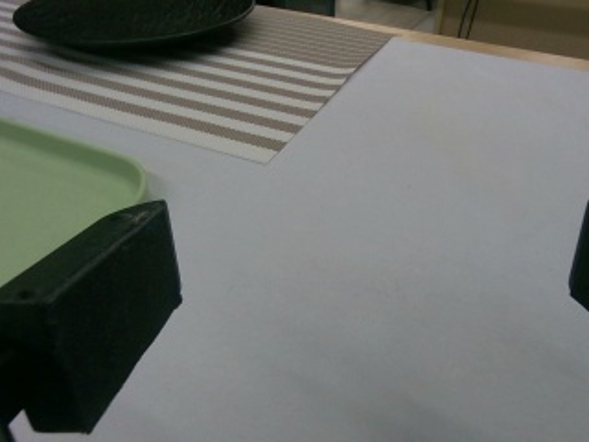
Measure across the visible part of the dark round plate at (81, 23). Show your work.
Real span ≈ 17.7 cm
Opposite edges: (15, 23), (230, 23)
Span in the image = 230 − 15 = 215 px
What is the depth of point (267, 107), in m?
0.282
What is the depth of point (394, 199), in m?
0.212
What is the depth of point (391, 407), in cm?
13.1
